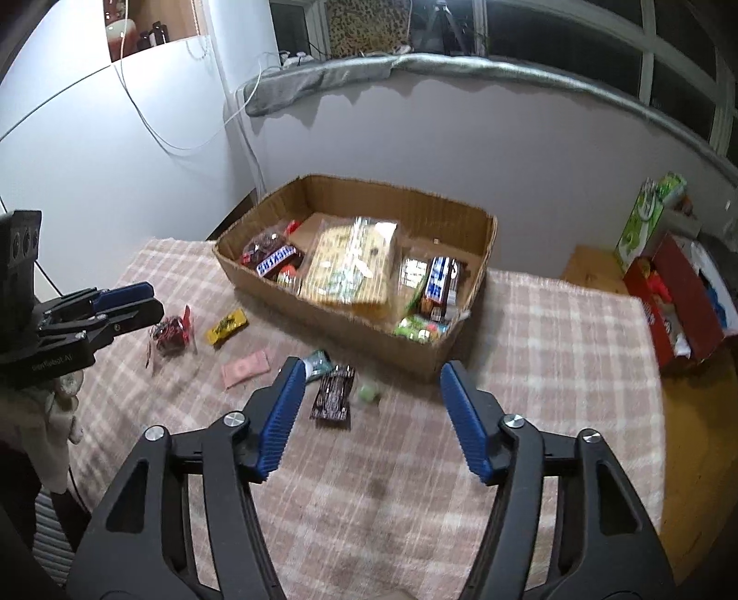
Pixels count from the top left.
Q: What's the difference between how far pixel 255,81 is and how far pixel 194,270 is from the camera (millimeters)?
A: 191 mm
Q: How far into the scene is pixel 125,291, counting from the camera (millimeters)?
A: 170 mm
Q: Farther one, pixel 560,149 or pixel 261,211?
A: pixel 560,149
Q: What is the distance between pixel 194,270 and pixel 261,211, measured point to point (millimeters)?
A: 138 mm
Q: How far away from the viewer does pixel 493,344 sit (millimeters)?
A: 232 mm
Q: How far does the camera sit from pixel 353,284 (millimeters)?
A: 246 mm
